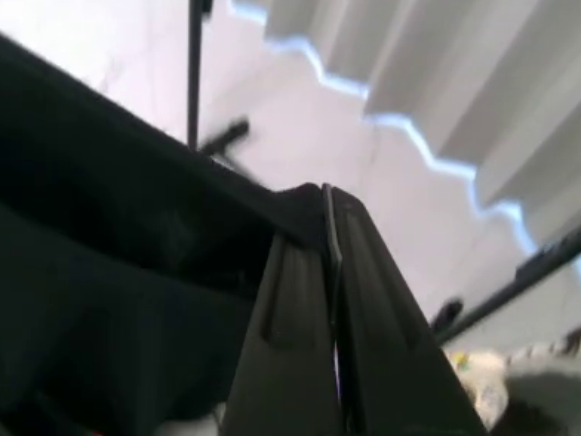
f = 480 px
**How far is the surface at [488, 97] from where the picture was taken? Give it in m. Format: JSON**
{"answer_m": 1.17}

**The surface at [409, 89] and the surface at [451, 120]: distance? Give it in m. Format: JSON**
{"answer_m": 0.15}

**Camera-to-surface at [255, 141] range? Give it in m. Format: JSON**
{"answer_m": 1.31}

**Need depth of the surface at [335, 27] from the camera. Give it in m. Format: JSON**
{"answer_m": 1.35}

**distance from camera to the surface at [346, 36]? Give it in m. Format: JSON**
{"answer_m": 1.34}

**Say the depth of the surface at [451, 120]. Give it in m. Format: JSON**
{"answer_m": 1.27}

